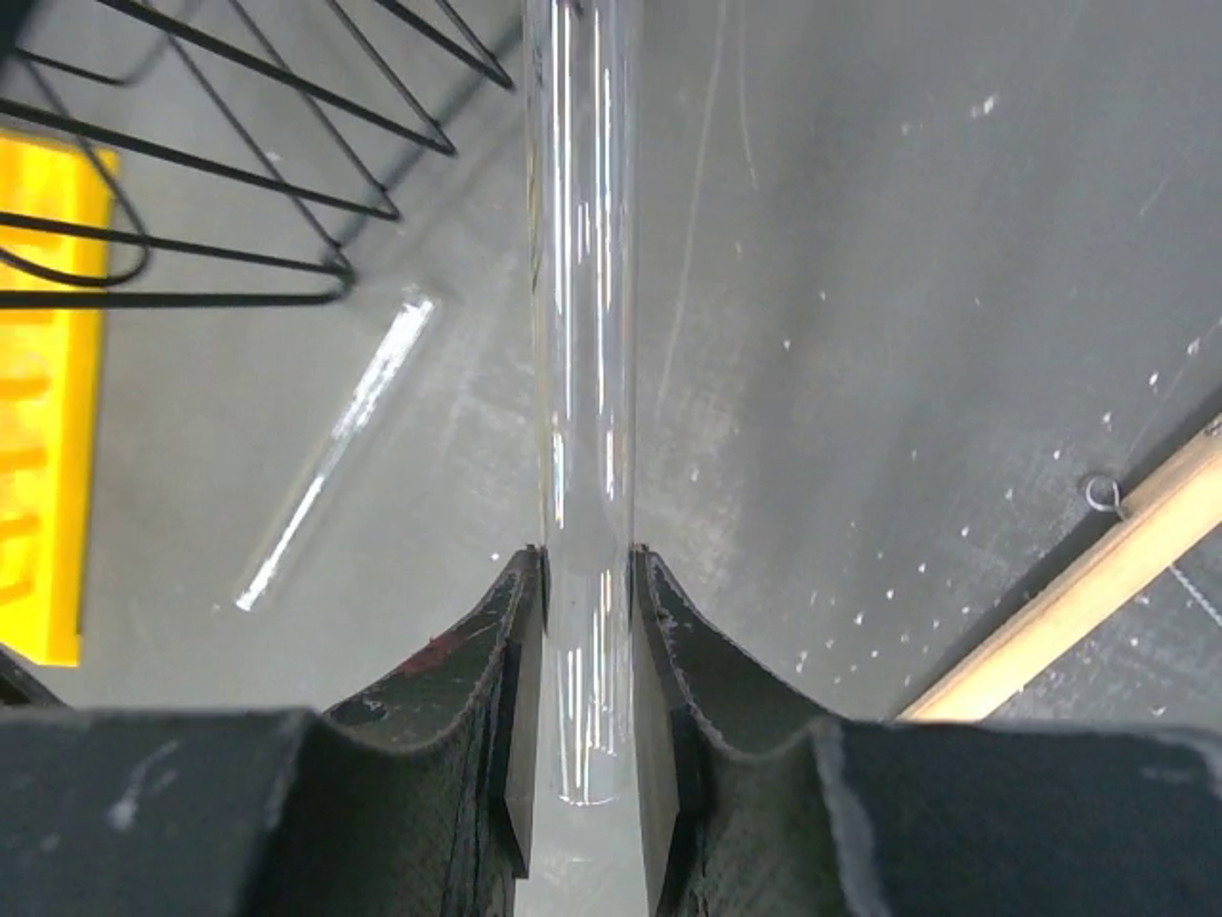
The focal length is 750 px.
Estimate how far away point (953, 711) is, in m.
0.203
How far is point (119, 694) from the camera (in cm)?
34.9
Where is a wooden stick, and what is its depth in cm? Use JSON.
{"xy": [1173, 511], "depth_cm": 17.4}
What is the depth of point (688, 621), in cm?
10.4
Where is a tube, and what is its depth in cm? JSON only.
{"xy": [583, 42], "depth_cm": 10.6}
